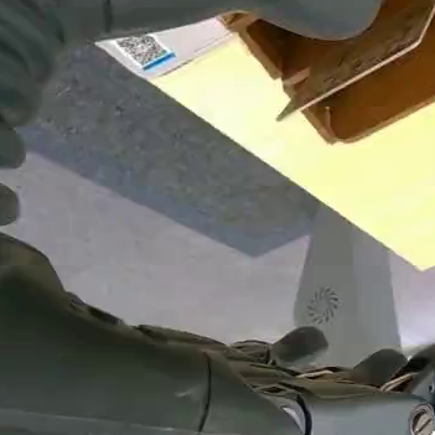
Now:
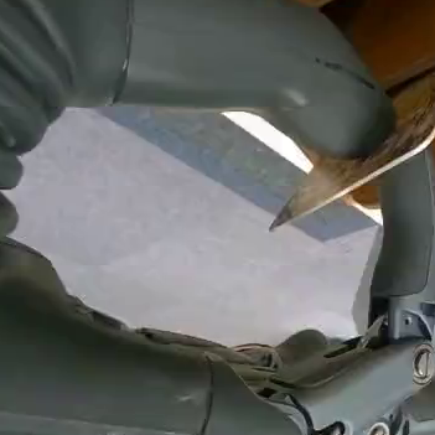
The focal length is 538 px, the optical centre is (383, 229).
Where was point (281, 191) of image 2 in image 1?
[209, 211]
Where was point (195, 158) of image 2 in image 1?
[117, 181]
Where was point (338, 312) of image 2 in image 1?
[276, 329]
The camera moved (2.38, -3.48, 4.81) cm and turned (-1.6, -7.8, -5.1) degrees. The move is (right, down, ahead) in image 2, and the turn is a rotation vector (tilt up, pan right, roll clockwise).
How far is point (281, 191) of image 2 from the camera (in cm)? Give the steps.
In image 1: (209, 211)
Lens distortion: small
Without the rotation = (209, 211) rotated by (1.6, 7.8, 5.1) degrees = (289, 185)
Shift in x = 289 − 281 = 8 px, too small to triangulate
Depth by eye ≈ 197.1 cm
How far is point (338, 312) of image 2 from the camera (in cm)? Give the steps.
In image 1: (276, 329)
Lens distortion: small
Without the rotation = (276, 329) rotated by (1.6, 7.8, 5.1) degrees = (343, 305)
Shift in y = 305 − 312 = -7 px, too small to triangulate
Depth by eye ≈ 315.6 cm
